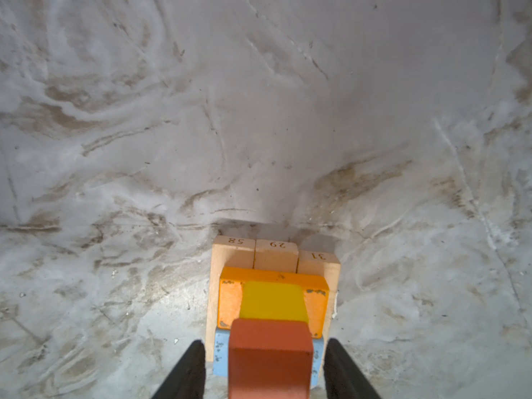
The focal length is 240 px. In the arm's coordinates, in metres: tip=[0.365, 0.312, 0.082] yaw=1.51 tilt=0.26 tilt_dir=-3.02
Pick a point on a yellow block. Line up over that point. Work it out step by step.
Yellow block: at (271, 301)
Spot straight below the gripper: (262, 354)
Gap right in the picture: about 0.003 m
Gap up in the picture: about 0.010 m
Picture right, in the arm's axes = (cos(yaw), sin(yaw)) = (cos(1.51), sin(1.51)) = (0.061, 0.998)
Picture up, in the arm's axes = (-sin(yaw), cos(yaw)) = (-0.998, 0.061)
Move = gap right * picture right + gap up * picture up = 0.003 * (0.061, 0.998) + 0.010 * (-0.998, 0.061) = (-0.010, 0.004) m
New position = tip + move = (0.365, 0.312) + (-0.010, 0.004) = (0.355, 0.316) m
Distance to move = sqrt((-0.010)^2 + 0.004^2) = 0.011 m
Lined up before moving (within 0.02 m)? 0.011 < 0.02, so yes
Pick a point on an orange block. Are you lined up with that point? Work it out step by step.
Orange block: at (271, 349)
Spot straight below the gripper: (262, 354)
Gap right in the picture: about 0.003 m
Gap up in the picture: about 0.010 m
Picture right, in the arm's axes = (cos(yaw), sin(yaw)) = (cos(1.51), sin(1.51)) = (0.061, 0.998)
Picture up, in the arm's axes = (-sin(yaw), cos(yaw)) = (-0.998, 0.061)
Move = gap right * picture right + gap up * picture up = 0.003 * (0.061, 0.998) + 0.010 * (-0.998, 0.061) = (-0.010, 0.004) m
New position = tip + move = (0.365, 0.312) + (-0.010, 0.004) = (0.355, 0.316) m
Distance to move = sqrt((-0.010)^2 + 0.004^2) = 0.011 m
Lined up (within 0.02 m)? 0.011 < 0.02, so yes
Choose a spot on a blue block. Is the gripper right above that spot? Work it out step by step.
Blue block: at (221, 340)
Spot straight below the gripper: (262, 354)
Gap right in the picture: about -0.024 m
Gap up in the picture: about -0.020 m (as if seen from straight overhead; perspective puts the point's pixel above the landing spot)
Picture right, in the arm's axes = (cos(yaw), sin(yaw)) = (cos(1.51), sin(1.51)) = (0.061, 0.998)
Picture up, in the arm's axes = (-sin(yaw), cos(yaw)) = (-0.998, 0.061)
Move = gap right * picture right + gap up * picture up = -0.024 * (0.061, 0.998) + (-0.020) * (-0.998, 0.061) = (0.018, -0.025) m
New position = tip + move = (0.365, 0.312) + (0.018, -0.025) = (0.383, 0.287) m
Distance to move = sqrt(0.018^2 + (-0.025)^2) = 0.031 m
Lined up (within 0.02 m)? 0.031 >= 0.02, so no
